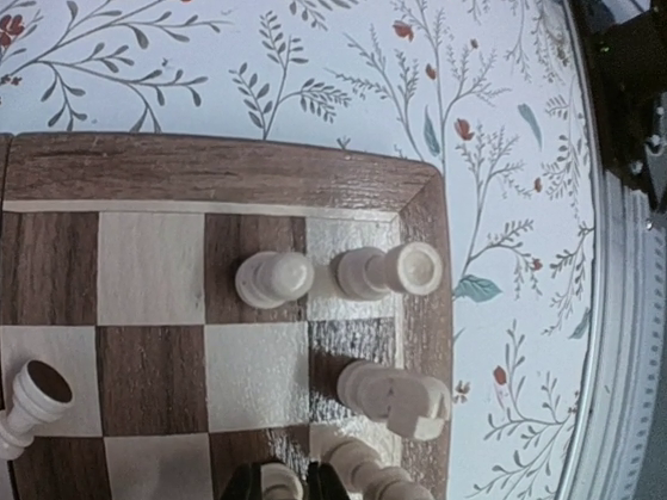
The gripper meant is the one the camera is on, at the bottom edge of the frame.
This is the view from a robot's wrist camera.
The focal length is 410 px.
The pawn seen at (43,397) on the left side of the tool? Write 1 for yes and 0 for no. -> 1
